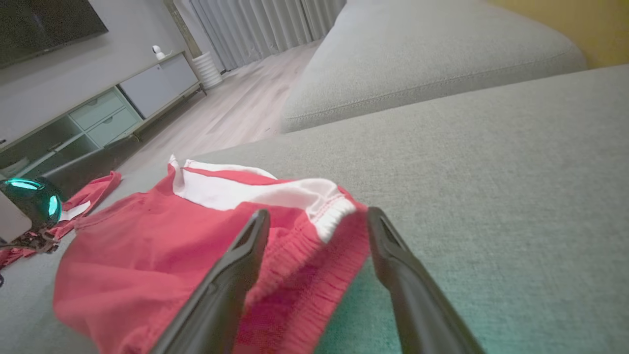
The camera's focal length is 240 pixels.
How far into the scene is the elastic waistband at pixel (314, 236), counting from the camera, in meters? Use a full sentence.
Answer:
From the viewpoint of this photo, the elastic waistband at pixel (314, 236) is 0.110 meters away.
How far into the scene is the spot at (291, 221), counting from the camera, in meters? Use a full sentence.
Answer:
From the viewpoint of this photo, the spot at (291, 221) is 0.135 meters away.
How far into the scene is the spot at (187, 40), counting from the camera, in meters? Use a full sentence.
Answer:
From the viewpoint of this photo, the spot at (187, 40) is 2.822 meters away.
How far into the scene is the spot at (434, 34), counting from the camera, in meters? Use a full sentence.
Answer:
From the viewpoint of this photo, the spot at (434, 34) is 0.483 meters away.
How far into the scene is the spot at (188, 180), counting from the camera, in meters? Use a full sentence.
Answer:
From the viewpoint of this photo, the spot at (188, 180) is 0.265 meters away.
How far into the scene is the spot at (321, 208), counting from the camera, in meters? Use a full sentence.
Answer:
From the viewpoint of this photo, the spot at (321, 208) is 0.120 meters away.
